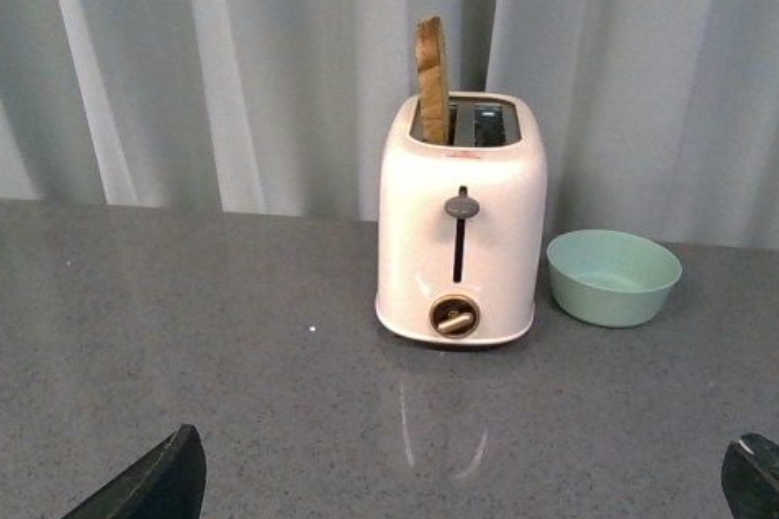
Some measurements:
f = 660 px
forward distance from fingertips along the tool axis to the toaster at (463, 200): 0.353 metres
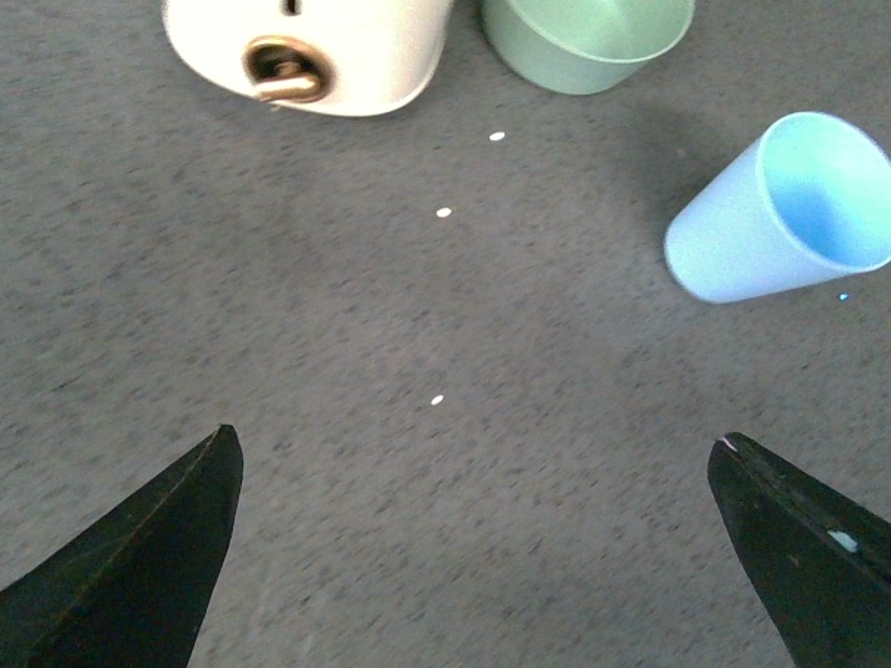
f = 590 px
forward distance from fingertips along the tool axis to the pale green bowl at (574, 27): 0.327 metres
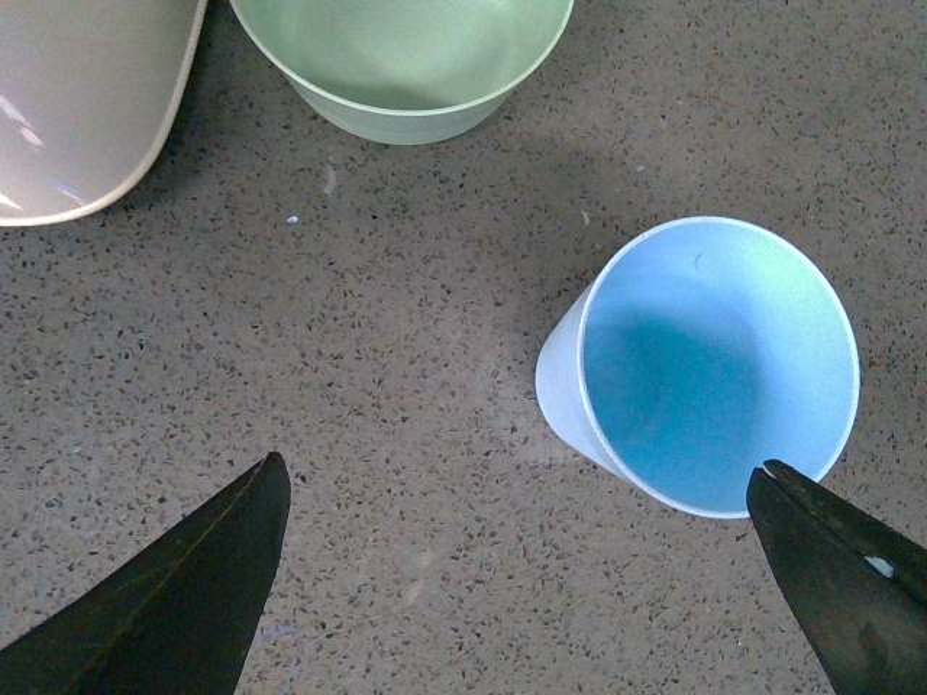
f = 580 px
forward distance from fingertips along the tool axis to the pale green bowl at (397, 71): 0.179 metres
